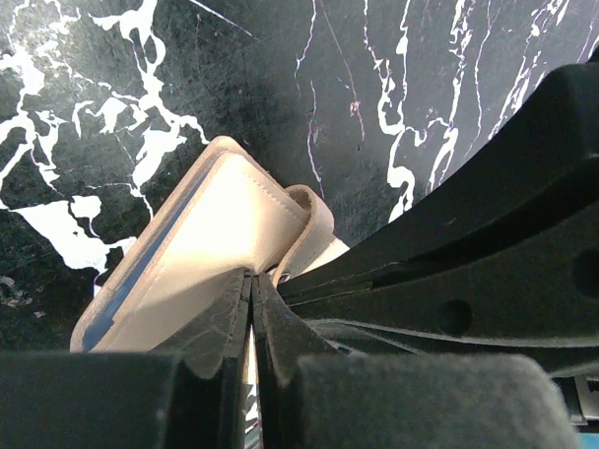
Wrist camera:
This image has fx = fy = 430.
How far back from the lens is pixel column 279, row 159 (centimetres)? Pixel column 279, row 159 is at a depth of 15.2 centimetres.
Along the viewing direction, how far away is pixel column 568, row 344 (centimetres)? Pixel column 568, row 344 sits 7.7 centimetres from the camera.
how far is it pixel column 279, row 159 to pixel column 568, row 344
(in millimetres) The 3D distance between pixel column 279, row 159 and pixel column 568, row 344 comes to 102 millimetres.
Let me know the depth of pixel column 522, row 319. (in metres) In this image, the depth of pixel column 522, row 319 is roughly 0.084 metres.
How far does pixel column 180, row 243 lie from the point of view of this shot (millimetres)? The estimated depth of pixel column 180, row 243 from the camera is 120 millimetres.
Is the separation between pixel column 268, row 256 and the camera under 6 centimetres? no
